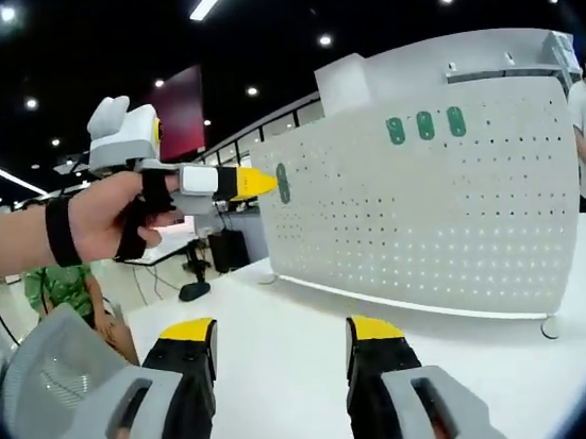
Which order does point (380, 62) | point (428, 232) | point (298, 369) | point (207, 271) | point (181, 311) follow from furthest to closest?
point (207, 271) > point (380, 62) > point (181, 311) > point (428, 232) > point (298, 369)

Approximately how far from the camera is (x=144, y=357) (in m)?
0.292

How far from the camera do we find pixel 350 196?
16.04 inches

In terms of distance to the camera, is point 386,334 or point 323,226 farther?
point 323,226

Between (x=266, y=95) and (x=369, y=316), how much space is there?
4399 millimetres

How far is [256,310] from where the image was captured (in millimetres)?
462

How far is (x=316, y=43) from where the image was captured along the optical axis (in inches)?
96.24

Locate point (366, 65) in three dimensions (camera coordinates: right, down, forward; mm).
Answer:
(1001, -2026, 2346)

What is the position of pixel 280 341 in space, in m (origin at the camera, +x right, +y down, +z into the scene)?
(-0.020, 0.211, 0.346)

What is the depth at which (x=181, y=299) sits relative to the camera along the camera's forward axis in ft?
1.734

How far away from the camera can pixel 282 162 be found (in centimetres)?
51.1

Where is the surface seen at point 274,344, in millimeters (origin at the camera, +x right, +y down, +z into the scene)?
(-28, 213, 339)

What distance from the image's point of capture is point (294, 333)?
14.48 inches

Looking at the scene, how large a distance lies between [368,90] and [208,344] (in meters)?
2.888

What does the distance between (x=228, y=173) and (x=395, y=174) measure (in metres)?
0.270

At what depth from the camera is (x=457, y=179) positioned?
0.859 ft

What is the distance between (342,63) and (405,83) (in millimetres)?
853

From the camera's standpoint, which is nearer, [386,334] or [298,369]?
[386,334]

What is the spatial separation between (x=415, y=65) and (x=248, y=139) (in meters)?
4.115

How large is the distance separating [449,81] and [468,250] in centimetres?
209.6

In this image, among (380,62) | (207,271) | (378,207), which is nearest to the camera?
(378,207)

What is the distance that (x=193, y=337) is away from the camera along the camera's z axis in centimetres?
8.2
